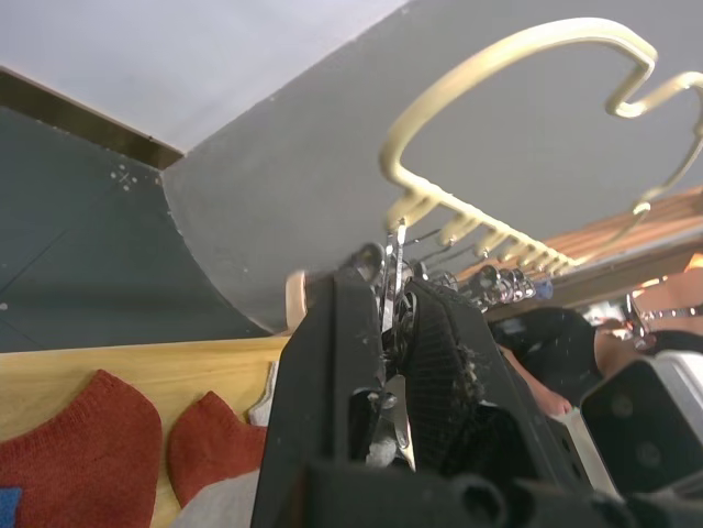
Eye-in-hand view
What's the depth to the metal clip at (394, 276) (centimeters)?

It's about 10.8cm away.

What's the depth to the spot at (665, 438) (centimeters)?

It's about 13.4cm away.

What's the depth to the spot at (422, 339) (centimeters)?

It's about 8.3cm away.

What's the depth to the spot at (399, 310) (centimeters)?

It's about 9.6cm away.

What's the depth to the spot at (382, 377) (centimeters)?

It's about 6.5cm away.

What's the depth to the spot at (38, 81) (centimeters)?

It's about 86.8cm away.

